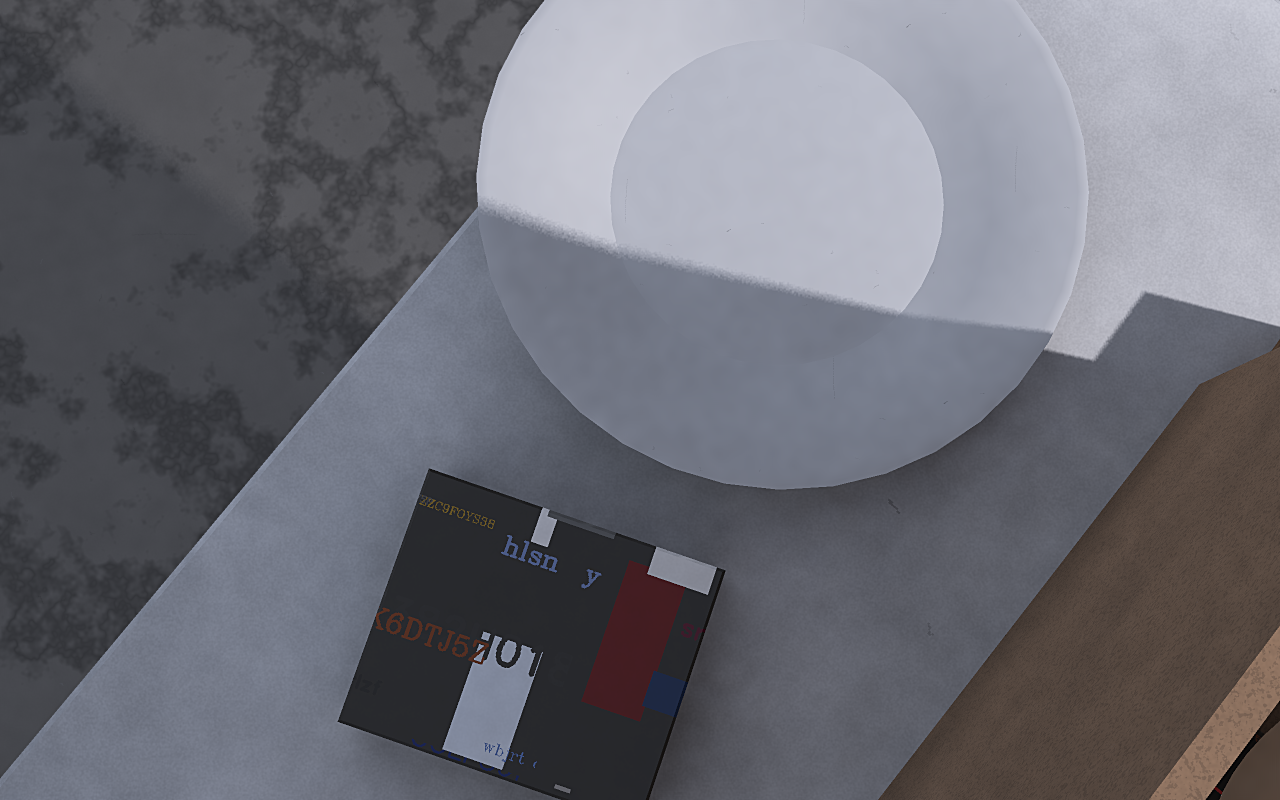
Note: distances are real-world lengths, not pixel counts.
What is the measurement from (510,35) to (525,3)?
0.025 m

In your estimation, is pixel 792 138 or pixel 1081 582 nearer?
pixel 1081 582

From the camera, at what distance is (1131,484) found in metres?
0.518

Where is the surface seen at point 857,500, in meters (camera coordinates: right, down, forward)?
(0.061, 0.028, 0.530)

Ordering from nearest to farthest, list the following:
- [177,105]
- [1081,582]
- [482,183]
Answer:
1. [1081,582]
2. [482,183]
3. [177,105]

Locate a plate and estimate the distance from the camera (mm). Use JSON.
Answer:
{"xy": [783, 223], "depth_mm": 536}

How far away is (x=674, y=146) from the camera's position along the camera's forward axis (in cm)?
53.9

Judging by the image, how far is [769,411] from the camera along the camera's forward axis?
0.522m

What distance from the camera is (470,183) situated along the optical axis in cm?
130.5

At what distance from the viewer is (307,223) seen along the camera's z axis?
1300mm

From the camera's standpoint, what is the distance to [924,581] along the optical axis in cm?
52.7

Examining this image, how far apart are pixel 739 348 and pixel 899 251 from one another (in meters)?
0.054

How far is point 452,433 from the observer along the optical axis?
0.531 meters

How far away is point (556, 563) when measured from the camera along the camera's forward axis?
498 mm

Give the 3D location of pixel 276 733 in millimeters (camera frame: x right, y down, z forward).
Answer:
(-100, 92, 519)

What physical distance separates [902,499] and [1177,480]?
88 millimetres

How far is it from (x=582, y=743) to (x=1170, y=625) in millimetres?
176

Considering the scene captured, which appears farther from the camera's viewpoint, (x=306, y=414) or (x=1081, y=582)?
(x=306, y=414)
